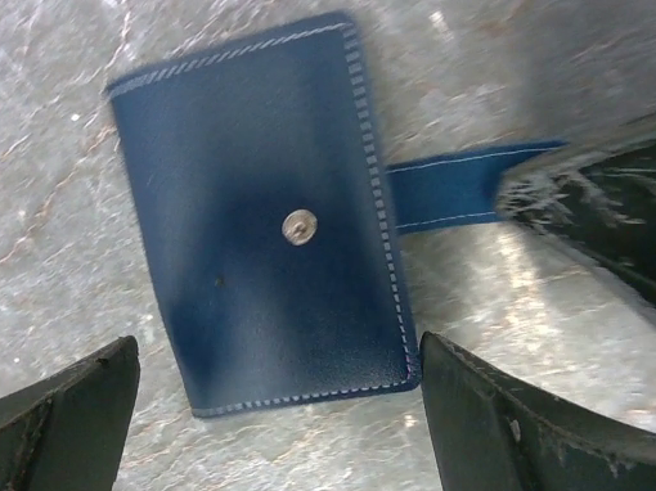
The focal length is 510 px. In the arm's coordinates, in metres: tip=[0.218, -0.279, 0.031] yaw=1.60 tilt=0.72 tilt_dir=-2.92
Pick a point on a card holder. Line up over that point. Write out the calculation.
Card holder: at (248, 138)
Spot straight below the gripper: (277, 353)
Offset right in the picture ≈ -0.007 m
Offset up in the picture ≈ 0.061 m
Picture right, in the arm's axes = (cos(yaw), sin(yaw)) = (cos(1.60), sin(1.60)) = (-0.029, 1.000)
Picture up, in the arm's axes = (-sin(yaw), cos(yaw)) = (-1.000, -0.029)
Move = offset right · picture right + offset up · picture up = -0.007 · (-0.029, 1.000) + 0.061 · (-1.000, -0.029) = (-0.061, -0.009) m
Target = tip + move = (0.218, -0.279) + (-0.061, -0.009) = (0.157, -0.288) m
Distance to move = √((-0.061)² + (-0.009)²) = 0.062 m
Lined up before moving (within 0.02 m)? 0.062 ≥ 0.02, so no
